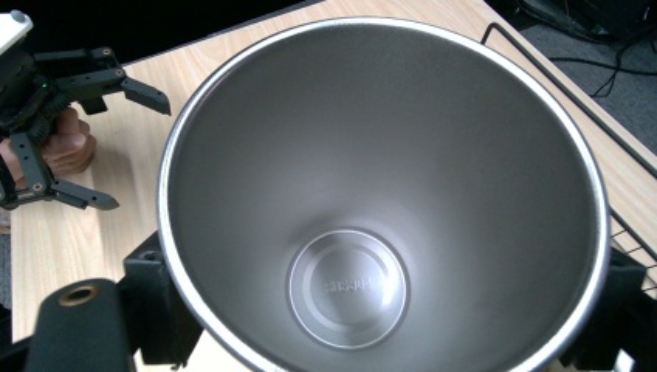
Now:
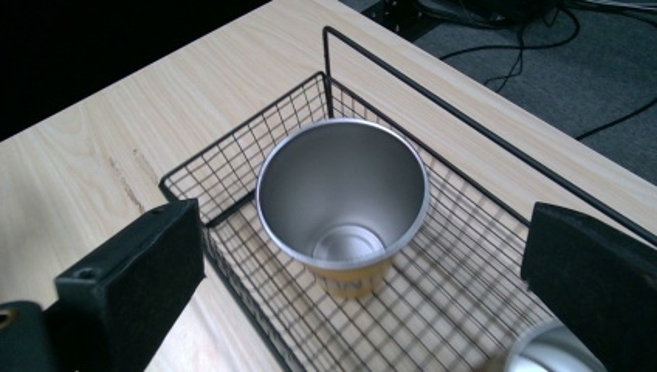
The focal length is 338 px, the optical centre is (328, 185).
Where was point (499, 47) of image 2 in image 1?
[592, 63]
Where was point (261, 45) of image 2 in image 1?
[391, 17]
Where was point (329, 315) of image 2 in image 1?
hidden
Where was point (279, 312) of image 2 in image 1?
hidden
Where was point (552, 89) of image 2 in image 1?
[637, 119]
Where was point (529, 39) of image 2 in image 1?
[627, 61]
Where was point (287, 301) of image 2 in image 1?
hidden
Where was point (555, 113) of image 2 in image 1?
hidden
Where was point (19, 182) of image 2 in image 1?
[173, 91]
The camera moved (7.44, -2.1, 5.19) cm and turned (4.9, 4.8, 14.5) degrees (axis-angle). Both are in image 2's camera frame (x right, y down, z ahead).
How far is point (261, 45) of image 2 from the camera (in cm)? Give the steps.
Same point in image 1: (391, 17)
Lens distortion: small
Without the rotation = (391, 17) rotated by (-4.9, -4.8, -14.5) degrees = (322, 46)
Disparity in x = 322 - 261 = 61 px
Pixels from centre = 322 - 328 = -6 px
Depth = (focal length × move right - pixels from centre × move ahead) / disparity = (338 × 7.44 - (-6) × 5.19) / 61 = (2514.72 - (-31.14)) / 61 = 2545.86 / 61 = 41.7 cm
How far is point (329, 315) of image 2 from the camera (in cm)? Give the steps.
Same point in image 1: hidden, so can't triangulate
Depth ≈ 24.2 cm
